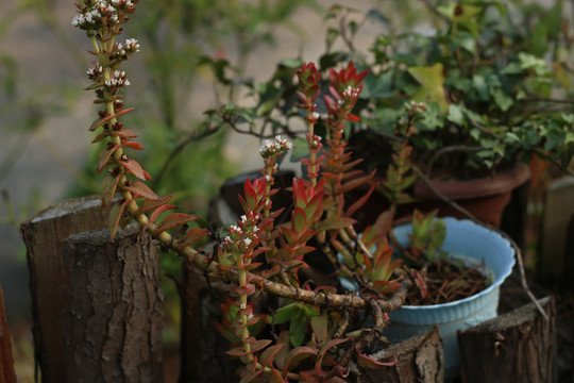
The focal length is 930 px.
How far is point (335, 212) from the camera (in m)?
1.011
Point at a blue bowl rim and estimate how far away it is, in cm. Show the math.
Position in the image: (496, 278)
Endpoints: (409, 310), (502, 235)
Span in the image = sqrt((502 - 409)^2 + (310 - 235)^2) = 119 px
Real span: about 13.7 cm
Distance from the camera = focal length * real span / span in the image = 930 * 13.7 / 119 = 107.1 cm
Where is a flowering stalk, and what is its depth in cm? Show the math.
Position in the image: (311, 117)
Endpoints: (307, 63), (314, 185)
Span in the image = sqrt((314 - 307)^2 + (185 - 63)^2) = 122 px
Real span: about 12.0 cm
Distance from the camera = focal length * real span / span in the image = 930 * 12.0 / 122 = 91.5 cm
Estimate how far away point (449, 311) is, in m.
0.993
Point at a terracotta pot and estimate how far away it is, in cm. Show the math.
Position in the image: (474, 195)
Endpoints: (417, 206), (527, 179)
Span in the image = sqrt((527 - 417)^2 + (206 - 179)^2) = 113 px
Real span: about 14.4 cm
Distance from the camera = focal length * real span / span in the image = 930 * 14.4 / 113 = 118.5 cm
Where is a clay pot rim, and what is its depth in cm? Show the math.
Position in the image: (475, 185)
Endpoints: (415, 194), (529, 177)
Span in the image = sqrt((529 - 415)^2 + (194 - 177)^2) = 115 px
Real span: about 14.5 cm
Distance from the camera = focal length * real span / span in the image = 930 * 14.5 / 115 = 117.3 cm
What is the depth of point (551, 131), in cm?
107.8
